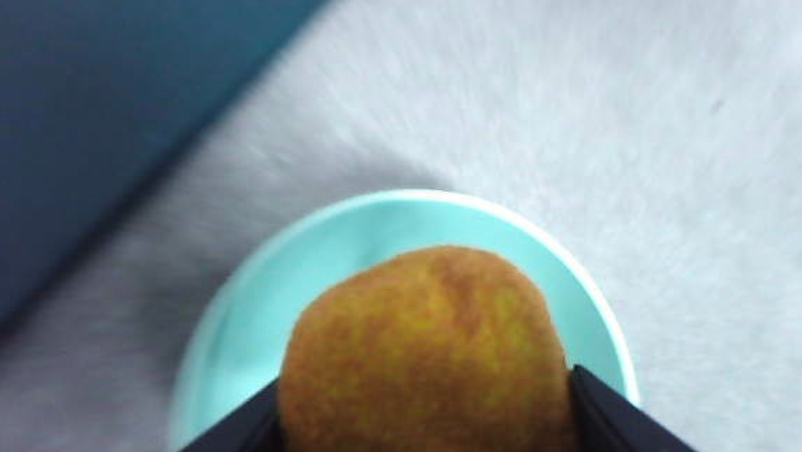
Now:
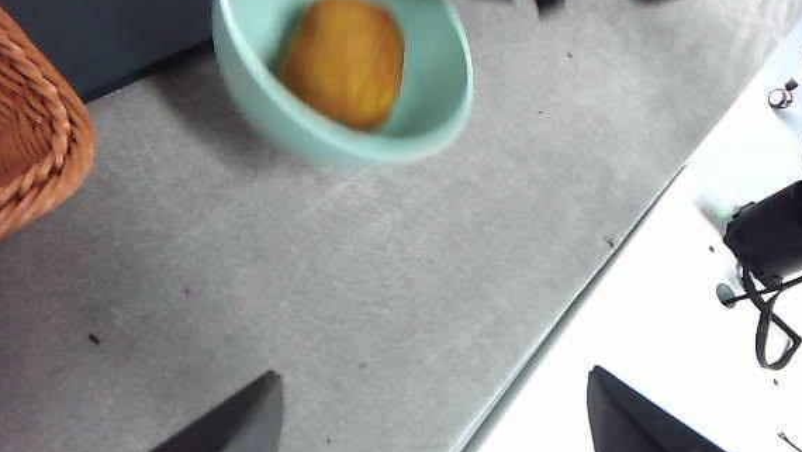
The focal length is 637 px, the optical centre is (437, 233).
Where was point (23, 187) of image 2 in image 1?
out of view
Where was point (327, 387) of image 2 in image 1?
out of view
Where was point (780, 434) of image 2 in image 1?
out of view
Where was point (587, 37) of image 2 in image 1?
out of view
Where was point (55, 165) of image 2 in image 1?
out of view
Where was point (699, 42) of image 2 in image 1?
out of view
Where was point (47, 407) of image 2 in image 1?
out of view
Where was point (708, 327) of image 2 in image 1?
out of view
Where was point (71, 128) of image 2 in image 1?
out of view
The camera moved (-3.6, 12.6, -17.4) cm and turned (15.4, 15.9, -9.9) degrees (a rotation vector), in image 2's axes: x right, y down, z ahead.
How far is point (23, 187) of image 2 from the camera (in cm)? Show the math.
In image 1: out of view, so can't triangulate
Depth by eye ≈ 22.6 cm
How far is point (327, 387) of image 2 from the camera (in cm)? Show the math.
In image 1: out of view, so can't triangulate
Depth by eye ≈ 31.2 cm
